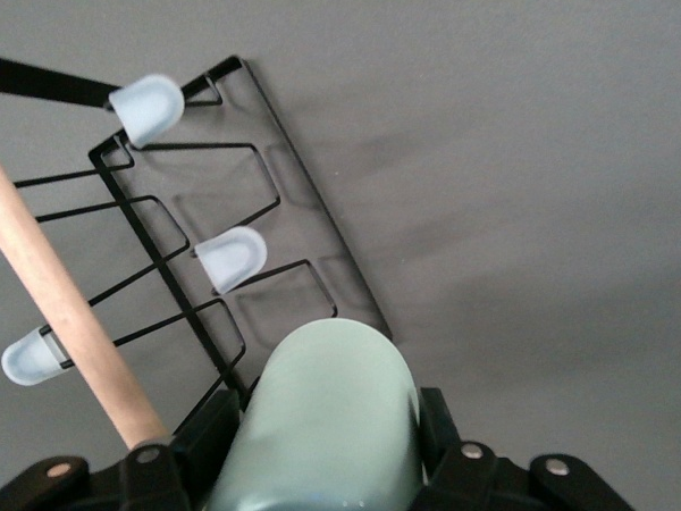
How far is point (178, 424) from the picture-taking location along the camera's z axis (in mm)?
361

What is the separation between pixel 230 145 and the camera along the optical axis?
30.7 centimetres

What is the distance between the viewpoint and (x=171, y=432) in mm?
362

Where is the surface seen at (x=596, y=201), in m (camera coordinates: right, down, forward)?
(0.173, -0.037, 0.293)

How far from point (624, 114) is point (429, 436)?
26.4 centimetres

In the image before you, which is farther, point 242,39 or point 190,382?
point 190,382

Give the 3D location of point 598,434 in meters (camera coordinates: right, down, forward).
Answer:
(0.197, 0.136, 0.328)

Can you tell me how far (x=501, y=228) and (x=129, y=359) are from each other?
30.3cm

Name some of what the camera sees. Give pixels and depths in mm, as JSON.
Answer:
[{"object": "pale grey-green tapered plastic cup", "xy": [321, 437], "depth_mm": 116}, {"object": "wooden rod handle", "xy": [59, 301], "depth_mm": 144}, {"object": "pale-tipped peg", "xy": [232, 259], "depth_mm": 159}]

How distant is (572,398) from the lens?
32.4 cm

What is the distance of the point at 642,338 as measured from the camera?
310mm

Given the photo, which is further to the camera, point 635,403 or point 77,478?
point 635,403

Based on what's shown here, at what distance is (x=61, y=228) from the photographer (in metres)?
0.336

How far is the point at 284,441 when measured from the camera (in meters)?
0.116

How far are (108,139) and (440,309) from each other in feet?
0.880

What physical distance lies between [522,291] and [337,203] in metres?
0.146

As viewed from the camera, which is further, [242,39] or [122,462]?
[242,39]

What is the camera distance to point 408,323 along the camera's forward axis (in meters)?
0.324
